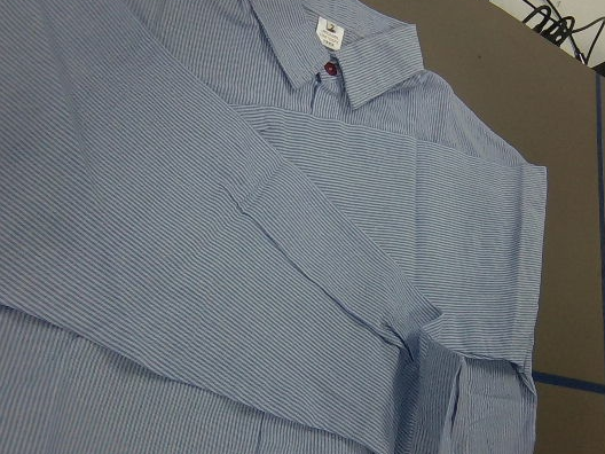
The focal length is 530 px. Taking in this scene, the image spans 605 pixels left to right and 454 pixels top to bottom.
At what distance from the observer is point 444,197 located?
0.493 meters

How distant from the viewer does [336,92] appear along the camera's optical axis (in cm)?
45.4

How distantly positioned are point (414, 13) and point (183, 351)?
1.296 feet

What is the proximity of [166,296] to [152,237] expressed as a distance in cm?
3.8

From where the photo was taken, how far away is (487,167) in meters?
0.537

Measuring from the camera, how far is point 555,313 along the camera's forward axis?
548 mm

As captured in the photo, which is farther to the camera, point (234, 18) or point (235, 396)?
point (234, 18)

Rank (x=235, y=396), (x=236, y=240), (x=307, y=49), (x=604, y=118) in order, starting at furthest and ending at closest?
(x=604, y=118) → (x=307, y=49) → (x=236, y=240) → (x=235, y=396)

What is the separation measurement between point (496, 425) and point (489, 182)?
9.10 inches

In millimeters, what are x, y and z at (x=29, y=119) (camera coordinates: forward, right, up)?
(324, -164, 64)

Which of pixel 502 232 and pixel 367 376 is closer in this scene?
pixel 367 376

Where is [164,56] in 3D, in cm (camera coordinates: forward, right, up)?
(38.0, -9.7, 12.0)

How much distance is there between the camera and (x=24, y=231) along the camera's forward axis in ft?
1.008

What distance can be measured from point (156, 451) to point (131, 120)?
0.689 ft

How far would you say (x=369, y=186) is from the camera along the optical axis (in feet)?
1.479

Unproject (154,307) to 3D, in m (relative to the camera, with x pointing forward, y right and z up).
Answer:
(0.335, -0.093, -0.051)

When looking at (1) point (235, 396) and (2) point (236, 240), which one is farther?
(2) point (236, 240)

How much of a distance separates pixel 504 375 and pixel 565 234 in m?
0.193

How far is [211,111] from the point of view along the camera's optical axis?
389 mm

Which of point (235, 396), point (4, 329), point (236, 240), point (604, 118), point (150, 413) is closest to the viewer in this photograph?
point (4, 329)

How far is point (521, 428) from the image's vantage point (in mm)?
483

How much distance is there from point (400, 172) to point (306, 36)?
14.0 cm

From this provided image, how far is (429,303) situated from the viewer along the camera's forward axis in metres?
0.452
